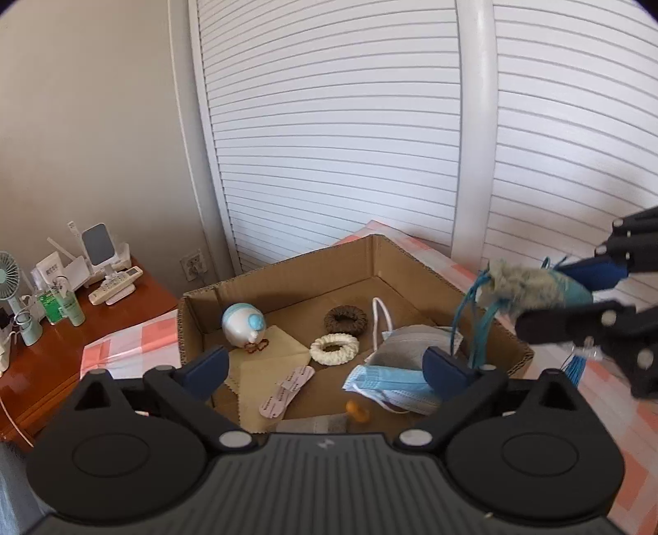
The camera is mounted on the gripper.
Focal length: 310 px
- Which is at a greater distance from the camera, the surface at (432, 114) or the surface at (200, 318)?
- The surface at (432, 114)
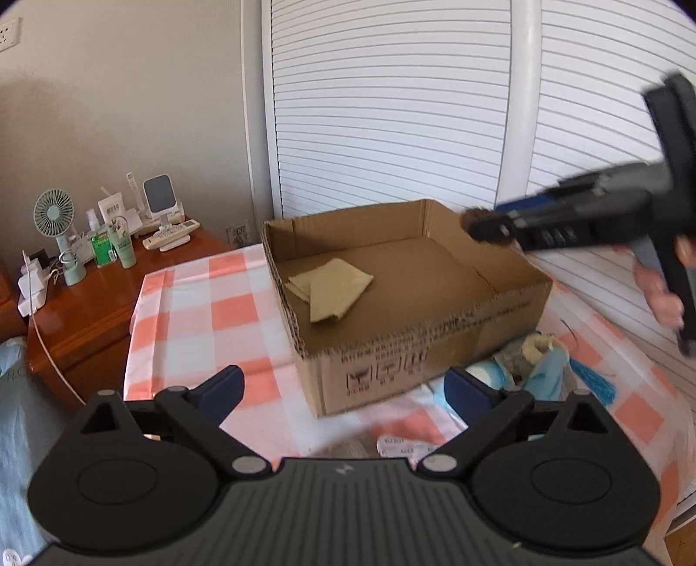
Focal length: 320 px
- Which is at a greater distance from the camera, the surface at (234, 348) or the surface at (325, 449)?
- The surface at (234, 348)
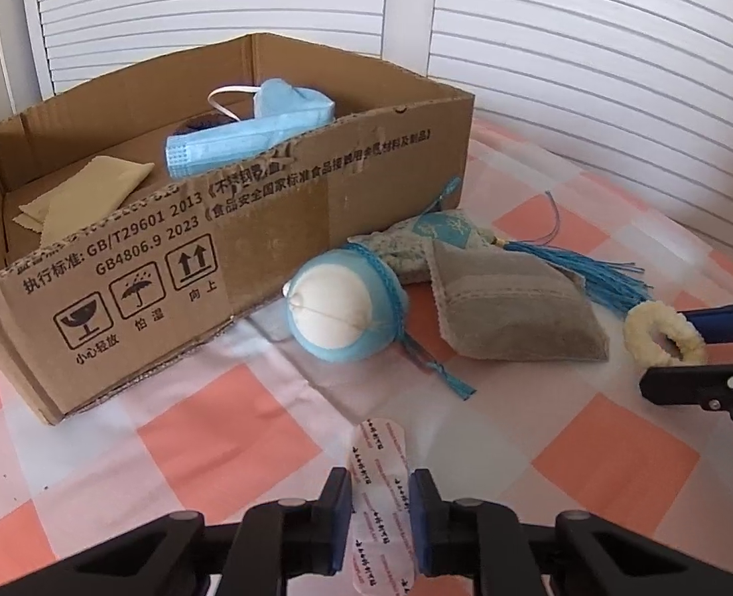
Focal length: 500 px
- Which is at a greater distance from the camera, the surface at (588, 397) or the surface at (550, 115)?
- The surface at (550, 115)
